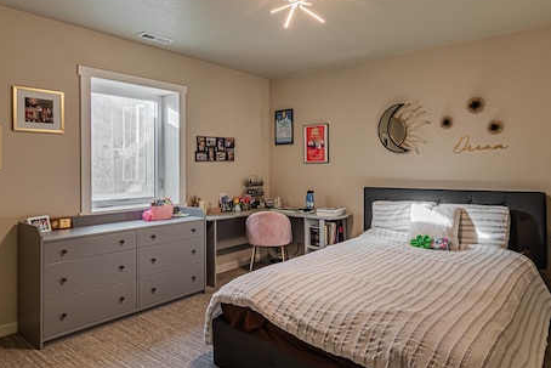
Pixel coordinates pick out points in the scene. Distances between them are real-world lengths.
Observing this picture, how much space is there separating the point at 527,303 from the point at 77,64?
13.2ft

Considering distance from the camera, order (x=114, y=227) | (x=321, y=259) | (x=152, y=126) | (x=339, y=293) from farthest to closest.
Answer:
(x=152, y=126)
(x=114, y=227)
(x=321, y=259)
(x=339, y=293)

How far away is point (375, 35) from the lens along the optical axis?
336 cm

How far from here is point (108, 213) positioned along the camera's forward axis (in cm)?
364

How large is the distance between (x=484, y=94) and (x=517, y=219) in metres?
1.22

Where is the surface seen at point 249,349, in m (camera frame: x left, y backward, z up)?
(0.15, -2.28, -0.99)

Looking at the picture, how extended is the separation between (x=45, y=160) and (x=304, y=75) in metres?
3.05

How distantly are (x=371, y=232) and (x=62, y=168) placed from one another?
2.94 metres

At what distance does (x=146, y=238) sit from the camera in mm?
3461

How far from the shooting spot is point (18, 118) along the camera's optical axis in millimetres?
3090

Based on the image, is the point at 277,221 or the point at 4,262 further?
the point at 277,221

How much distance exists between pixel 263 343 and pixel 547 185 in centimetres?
277

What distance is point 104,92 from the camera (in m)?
3.79

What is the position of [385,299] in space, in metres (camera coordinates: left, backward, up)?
(-0.61, -2.01, -0.63)

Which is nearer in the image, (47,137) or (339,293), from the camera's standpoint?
(339,293)

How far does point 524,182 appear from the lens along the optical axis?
10.4 feet

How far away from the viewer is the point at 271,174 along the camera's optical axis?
526 cm

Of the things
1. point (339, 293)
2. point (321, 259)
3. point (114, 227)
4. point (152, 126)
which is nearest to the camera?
point (339, 293)

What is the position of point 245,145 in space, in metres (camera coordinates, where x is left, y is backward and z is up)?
(0.38, -4.95, 0.53)

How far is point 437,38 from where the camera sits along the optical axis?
337 centimetres

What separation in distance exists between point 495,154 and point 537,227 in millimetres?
744

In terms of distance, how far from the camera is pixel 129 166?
13.2 ft

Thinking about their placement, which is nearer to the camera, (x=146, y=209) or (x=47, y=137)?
(x=47, y=137)
